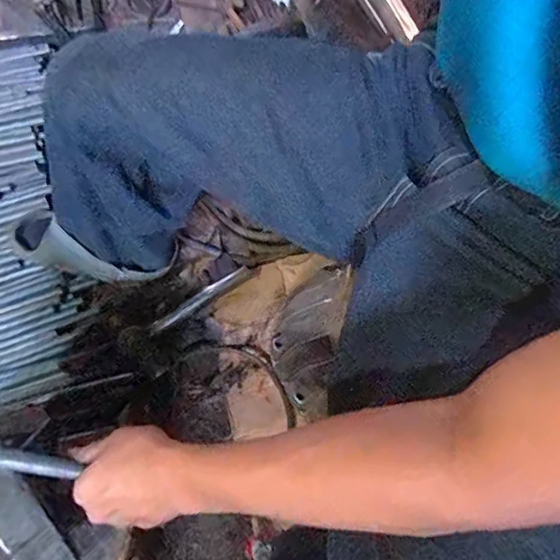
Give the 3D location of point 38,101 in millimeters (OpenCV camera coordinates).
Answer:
(-492, -366, 952)

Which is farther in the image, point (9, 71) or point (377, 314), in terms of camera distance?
point (9, 71)

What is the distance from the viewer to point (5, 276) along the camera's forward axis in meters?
0.824

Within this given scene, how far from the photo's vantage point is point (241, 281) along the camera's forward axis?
86.0 centimetres

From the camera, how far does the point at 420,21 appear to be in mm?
1186

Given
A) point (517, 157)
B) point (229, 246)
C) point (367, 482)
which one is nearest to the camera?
point (367, 482)

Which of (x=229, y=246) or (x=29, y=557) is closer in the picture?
(x=29, y=557)

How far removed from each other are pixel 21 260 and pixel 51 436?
1.019 ft

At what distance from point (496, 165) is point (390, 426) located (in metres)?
0.214

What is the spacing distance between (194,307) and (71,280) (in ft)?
0.744

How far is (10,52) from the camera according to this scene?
1133 mm

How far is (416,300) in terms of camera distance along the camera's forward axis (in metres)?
0.398

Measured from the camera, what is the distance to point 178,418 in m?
0.774

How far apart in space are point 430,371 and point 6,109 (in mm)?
963

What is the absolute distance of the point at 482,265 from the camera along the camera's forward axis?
36.7 cm

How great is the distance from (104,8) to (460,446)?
1.477 m

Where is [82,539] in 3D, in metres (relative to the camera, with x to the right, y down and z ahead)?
(-0.220, 0.289, 0.542)

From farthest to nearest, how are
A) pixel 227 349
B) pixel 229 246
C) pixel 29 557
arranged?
pixel 229 246
pixel 227 349
pixel 29 557

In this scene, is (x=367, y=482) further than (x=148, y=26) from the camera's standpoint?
No

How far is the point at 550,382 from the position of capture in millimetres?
219

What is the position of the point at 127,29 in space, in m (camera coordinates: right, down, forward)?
(-0.410, -0.680, 1.243)

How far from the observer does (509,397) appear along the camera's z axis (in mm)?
233

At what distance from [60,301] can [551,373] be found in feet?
2.622
